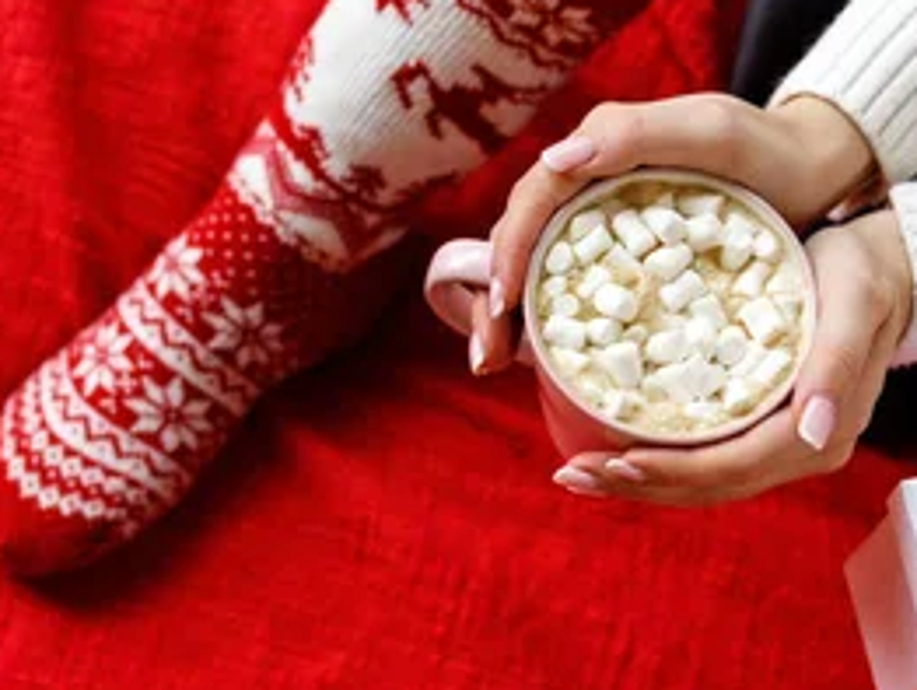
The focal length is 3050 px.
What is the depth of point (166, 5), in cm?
125.2
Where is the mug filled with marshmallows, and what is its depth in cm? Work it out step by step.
Pixel: (666, 313)
Endpoints: (544, 401), (785, 225)
Apparent size = √((785 - 544)² + (401 - 225)²) = 298 px
Actual size ≈ 9.3 cm
Distance = focal length × actual size / apparent size = 3050 × 9.3 / 298 = 95.2 cm
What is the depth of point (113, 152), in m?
1.243
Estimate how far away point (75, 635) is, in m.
1.192
